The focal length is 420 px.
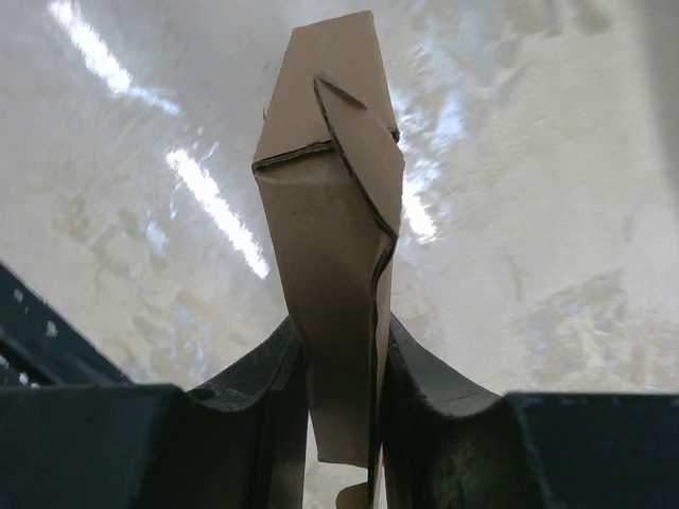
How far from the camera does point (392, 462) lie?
9.3cm

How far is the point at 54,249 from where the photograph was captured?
218 mm

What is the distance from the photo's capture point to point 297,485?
96mm

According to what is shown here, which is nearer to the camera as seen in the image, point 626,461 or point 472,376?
point 626,461

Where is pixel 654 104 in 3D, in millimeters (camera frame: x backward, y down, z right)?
(-239, -91, 177)

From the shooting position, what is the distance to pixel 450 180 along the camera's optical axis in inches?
9.35

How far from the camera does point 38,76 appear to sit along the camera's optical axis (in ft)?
0.62

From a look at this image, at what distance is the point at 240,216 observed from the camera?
0.745ft

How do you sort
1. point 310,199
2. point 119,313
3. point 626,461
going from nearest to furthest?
point 626,461 → point 310,199 → point 119,313

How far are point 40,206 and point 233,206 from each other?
3.78 inches

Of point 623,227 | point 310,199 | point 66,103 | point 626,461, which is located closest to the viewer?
point 626,461

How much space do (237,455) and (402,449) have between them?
35 millimetres

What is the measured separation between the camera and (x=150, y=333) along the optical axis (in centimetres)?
24.4

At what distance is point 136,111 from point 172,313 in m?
0.11

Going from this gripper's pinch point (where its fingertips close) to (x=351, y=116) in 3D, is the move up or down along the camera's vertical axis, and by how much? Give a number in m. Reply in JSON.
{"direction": "up", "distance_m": 0.046}

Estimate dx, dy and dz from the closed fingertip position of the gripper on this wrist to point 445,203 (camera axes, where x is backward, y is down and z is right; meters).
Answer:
(-0.092, -0.051, 0.058)

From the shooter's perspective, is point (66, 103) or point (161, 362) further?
point (161, 362)

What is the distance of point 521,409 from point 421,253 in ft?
0.72

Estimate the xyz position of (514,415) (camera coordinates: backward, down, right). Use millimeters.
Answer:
(-34, 13, 14)

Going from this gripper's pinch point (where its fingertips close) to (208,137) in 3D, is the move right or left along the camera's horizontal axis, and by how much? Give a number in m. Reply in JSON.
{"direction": "left", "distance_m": 0.069}

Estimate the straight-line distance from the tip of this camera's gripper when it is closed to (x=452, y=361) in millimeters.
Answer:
162

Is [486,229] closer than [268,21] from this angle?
No

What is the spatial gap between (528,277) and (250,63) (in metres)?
0.21

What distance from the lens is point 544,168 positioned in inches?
9.57

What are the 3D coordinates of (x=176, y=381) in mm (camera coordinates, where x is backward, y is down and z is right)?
(-259, 75, -107)

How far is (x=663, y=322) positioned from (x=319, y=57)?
32.1 centimetres

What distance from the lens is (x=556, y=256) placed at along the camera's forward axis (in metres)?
0.27
